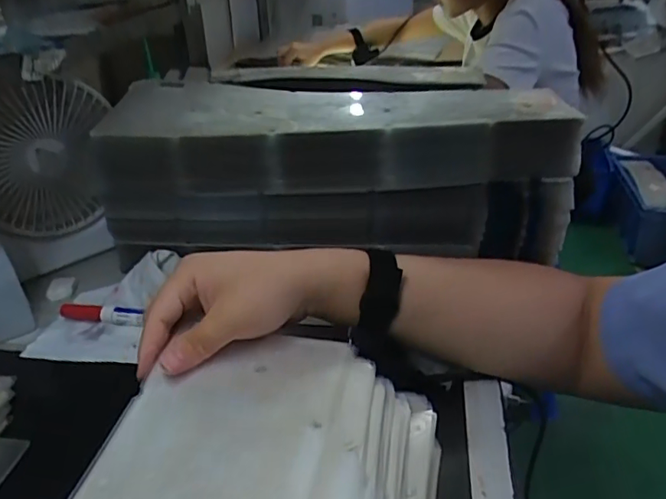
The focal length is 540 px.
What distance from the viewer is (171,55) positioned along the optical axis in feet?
2.464

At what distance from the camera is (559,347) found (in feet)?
1.352

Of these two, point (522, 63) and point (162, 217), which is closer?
point (162, 217)

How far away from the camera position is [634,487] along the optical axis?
1317 mm

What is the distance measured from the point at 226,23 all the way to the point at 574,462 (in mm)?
1373

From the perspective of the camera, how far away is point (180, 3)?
26.10 inches

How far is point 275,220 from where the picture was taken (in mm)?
529

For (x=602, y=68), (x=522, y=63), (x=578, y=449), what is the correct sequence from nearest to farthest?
1. (x=522, y=63)
2. (x=578, y=449)
3. (x=602, y=68)

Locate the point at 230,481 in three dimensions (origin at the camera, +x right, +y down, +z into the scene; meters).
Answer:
(-0.056, 0.127, 0.298)

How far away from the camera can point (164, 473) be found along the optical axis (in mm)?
301

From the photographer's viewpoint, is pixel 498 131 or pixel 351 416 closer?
pixel 351 416

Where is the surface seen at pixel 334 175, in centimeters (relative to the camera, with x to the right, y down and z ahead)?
(0.1, -6.7, 49.2)

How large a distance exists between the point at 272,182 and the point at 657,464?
1316mm

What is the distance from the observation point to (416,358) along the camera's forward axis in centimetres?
42.6

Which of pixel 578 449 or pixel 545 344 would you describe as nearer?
pixel 545 344

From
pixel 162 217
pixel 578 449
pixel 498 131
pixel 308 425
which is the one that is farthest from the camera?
pixel 578 449

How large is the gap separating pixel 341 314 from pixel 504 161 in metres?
0.195

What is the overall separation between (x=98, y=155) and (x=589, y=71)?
1.268 metres

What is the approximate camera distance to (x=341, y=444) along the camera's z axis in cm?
31.7

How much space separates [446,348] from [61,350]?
335mm

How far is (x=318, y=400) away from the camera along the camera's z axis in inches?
13.52

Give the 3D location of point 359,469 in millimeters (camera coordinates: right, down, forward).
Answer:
(15, 123, 305)

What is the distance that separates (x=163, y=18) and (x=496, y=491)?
644 millimetres
